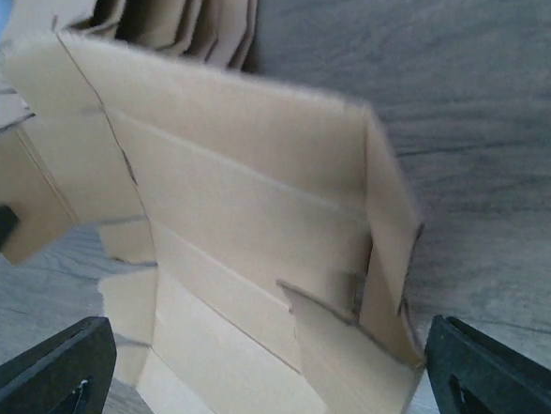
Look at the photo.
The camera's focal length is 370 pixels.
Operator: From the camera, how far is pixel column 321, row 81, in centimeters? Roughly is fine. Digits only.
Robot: 30
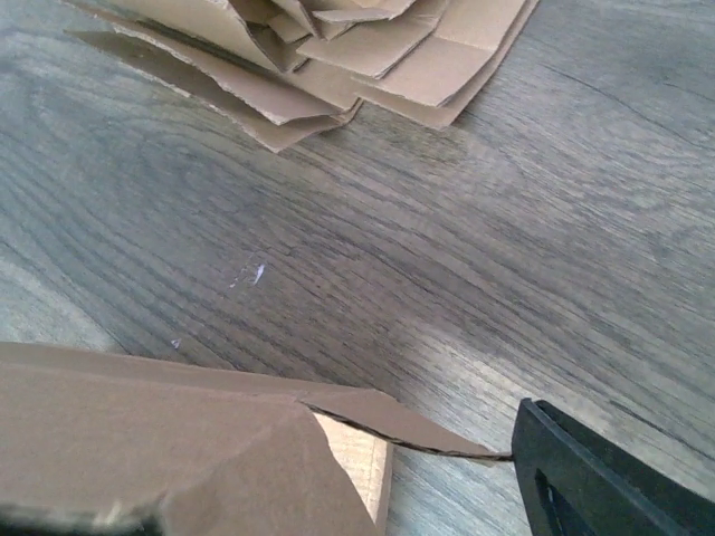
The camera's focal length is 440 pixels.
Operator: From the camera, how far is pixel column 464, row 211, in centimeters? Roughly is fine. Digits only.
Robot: 23
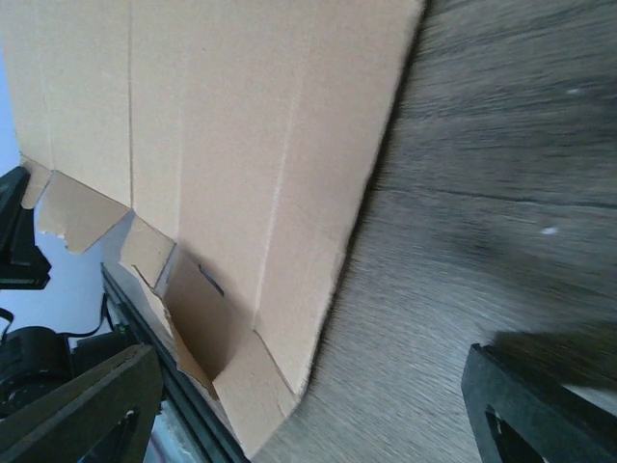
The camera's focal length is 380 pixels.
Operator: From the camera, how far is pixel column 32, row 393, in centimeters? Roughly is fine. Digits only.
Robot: 37
